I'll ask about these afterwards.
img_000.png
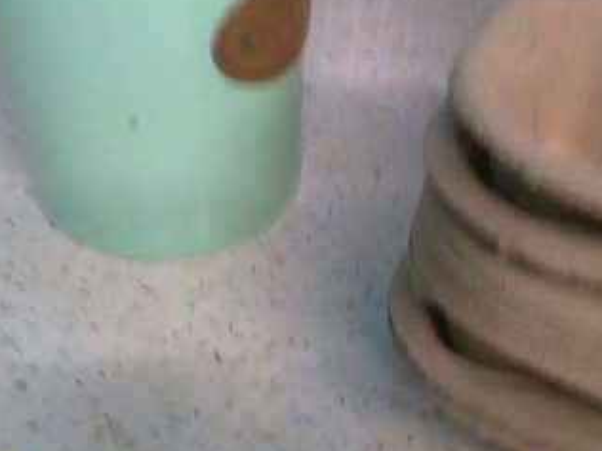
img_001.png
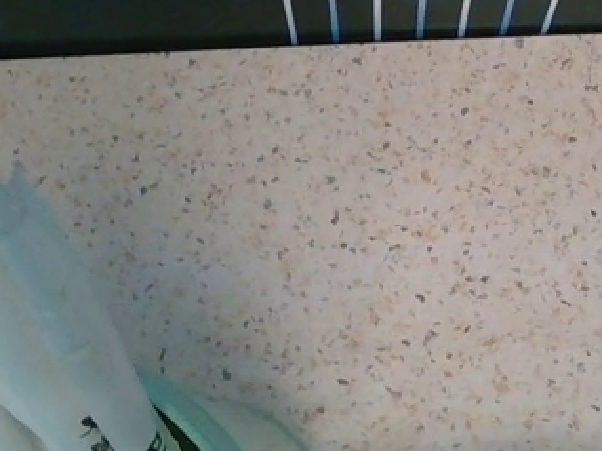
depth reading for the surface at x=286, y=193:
31cm
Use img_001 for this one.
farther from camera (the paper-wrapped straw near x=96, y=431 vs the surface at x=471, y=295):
the surface at x=471, y=295
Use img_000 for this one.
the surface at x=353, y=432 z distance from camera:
23cm
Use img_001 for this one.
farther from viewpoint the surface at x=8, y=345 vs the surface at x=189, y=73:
the surface at x=189, y=73
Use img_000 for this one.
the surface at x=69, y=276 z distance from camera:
27cm
